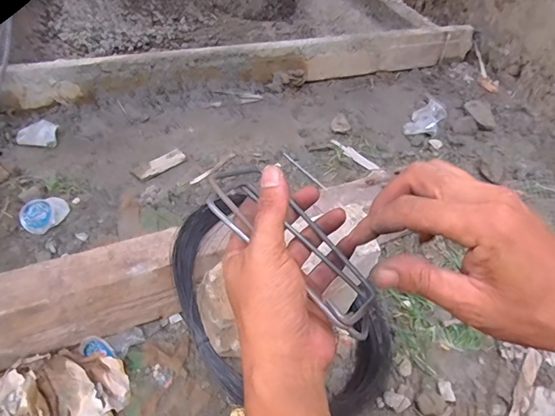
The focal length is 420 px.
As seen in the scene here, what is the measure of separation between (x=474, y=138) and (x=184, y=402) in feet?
3.70

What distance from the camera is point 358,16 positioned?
2057 millimetres

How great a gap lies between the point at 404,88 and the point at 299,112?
444 millimetres

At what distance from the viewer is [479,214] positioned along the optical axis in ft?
0.75

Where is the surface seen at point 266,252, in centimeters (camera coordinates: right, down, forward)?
(-0.6, 2.7, 25.3)

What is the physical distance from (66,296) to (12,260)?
30.6 cm

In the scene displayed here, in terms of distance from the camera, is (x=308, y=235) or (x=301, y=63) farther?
(x=301, y=63)

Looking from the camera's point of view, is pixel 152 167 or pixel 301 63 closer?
pixel 152 167

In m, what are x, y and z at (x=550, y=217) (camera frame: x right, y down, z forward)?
(0.701, 0.023, 1.064)

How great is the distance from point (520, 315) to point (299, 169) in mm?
905

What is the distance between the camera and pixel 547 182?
1.16 metres

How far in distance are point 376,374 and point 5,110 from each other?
118.2 cm

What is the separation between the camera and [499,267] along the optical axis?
0.22 m

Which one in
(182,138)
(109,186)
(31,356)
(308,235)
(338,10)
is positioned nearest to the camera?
(308,235)

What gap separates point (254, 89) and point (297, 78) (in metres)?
0.15

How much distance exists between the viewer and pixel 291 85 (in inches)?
54.79

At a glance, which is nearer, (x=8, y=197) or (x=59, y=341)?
(x=59, y=341)

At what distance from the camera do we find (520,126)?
1.39m

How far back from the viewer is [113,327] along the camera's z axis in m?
0.71

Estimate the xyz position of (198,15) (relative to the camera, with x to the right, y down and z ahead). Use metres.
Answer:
(-0.400, -0.974, 2.127)

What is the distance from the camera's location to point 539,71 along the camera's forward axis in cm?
140.3

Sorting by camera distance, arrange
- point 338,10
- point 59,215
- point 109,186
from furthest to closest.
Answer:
point 338,10
point 109,186
point 59,215

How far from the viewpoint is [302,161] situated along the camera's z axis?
1.14 meters
